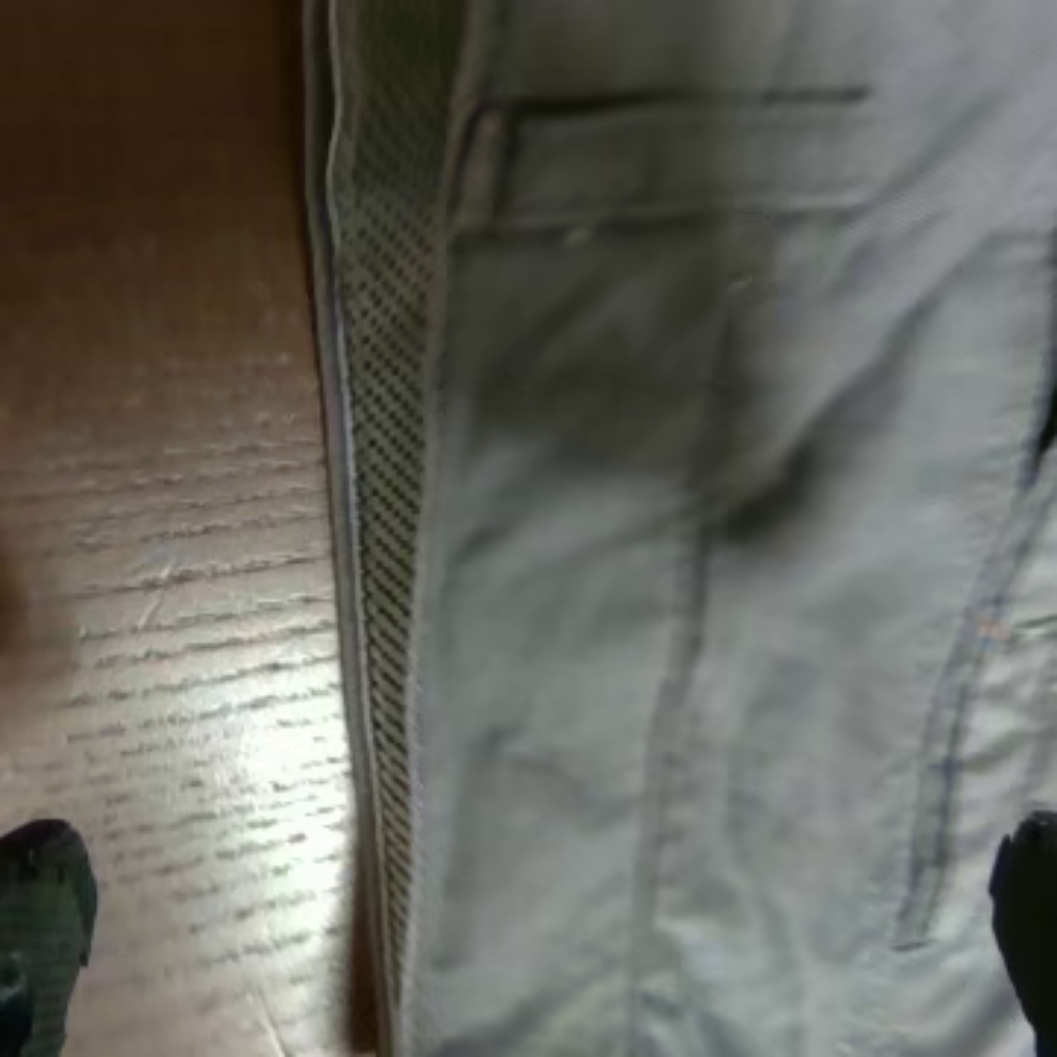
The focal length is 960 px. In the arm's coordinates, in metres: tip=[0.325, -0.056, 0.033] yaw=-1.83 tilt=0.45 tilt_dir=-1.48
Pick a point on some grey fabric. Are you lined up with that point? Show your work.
Grey fabric: at (844, 606)
Going straight down, the gripper lands at: (423, 703)
Offset right in the image ≈ 0.068 m
Offset up in the image ≈ 0.006 m
Image right, in the arm's axes = (cos(yaw), sin(yaw)) = (cos(-1.83), sin(-1.83)) = (-0.256, -0.967)
Image up, in the arm's axes = (-sin(yaw), cos(yaw)) = (0.967, -0.256)
Move = offset right × image right + offset up × image up = 0.068 × (-0.256, -0.967) + 0.006 × (0.967, -0.256) = (-0.012, -0.067) m
Target = tip + move = (0.325, -0.056) + (-0.012, -0.067) = (0.313, -0.123) m
Distance to move = √((-0.012)² + (-0.067)²) = 0.068 m
Lined up (within 0.02 m)? 0.068 ≥ 0.02, so no
